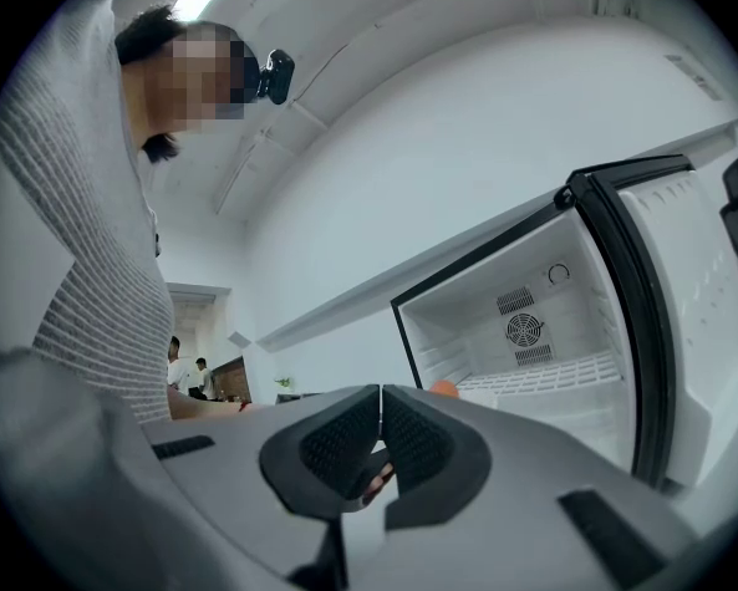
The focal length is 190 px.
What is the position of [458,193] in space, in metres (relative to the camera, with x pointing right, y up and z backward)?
(0.432, 0.499, -0.793)

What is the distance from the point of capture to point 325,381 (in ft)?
4.53

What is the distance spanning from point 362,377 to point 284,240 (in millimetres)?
1395

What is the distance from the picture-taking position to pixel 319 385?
1.43 meters

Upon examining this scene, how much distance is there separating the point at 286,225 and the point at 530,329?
1.92 meters

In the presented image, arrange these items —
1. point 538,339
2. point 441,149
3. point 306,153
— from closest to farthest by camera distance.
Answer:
point 538,339, point 441,149, point 306,153

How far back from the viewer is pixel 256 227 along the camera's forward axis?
2.17 metres

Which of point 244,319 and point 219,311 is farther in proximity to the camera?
point 219,311

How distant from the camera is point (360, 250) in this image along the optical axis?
3.624 feet

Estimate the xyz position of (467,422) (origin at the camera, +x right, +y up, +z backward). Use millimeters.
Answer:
(39, -52, -62)

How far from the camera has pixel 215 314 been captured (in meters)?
2.74

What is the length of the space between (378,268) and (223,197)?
2.50 meters

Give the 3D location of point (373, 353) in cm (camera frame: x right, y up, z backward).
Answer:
(3.0, -36.5, -113.8)

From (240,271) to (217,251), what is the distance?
0.43 metres

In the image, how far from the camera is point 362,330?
1200mm

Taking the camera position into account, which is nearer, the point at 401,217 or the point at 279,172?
the point at 401,217

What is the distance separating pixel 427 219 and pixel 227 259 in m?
2.61

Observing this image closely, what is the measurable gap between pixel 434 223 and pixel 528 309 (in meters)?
0.62

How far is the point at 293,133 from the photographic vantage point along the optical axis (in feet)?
4.92

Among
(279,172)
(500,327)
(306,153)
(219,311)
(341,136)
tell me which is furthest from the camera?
(219,311)

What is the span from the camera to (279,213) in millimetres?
1817

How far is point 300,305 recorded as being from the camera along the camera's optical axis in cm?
140.6

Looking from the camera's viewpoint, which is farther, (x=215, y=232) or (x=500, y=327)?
(x=215, y=232)
